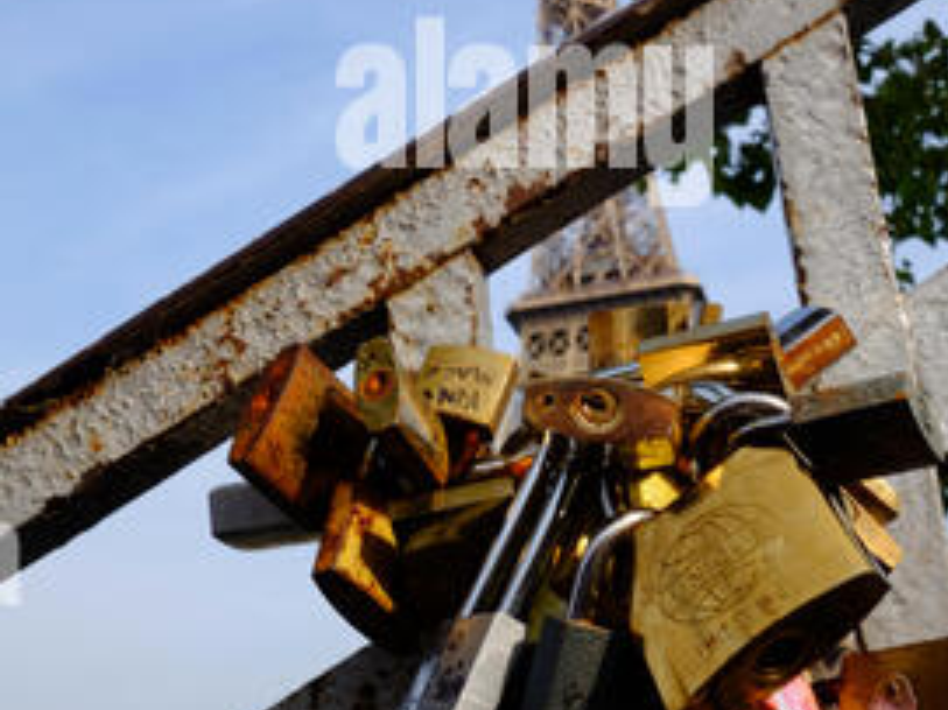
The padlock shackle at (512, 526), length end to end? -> About 2 inches.
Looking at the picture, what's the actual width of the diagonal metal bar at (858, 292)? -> About 1 inch.
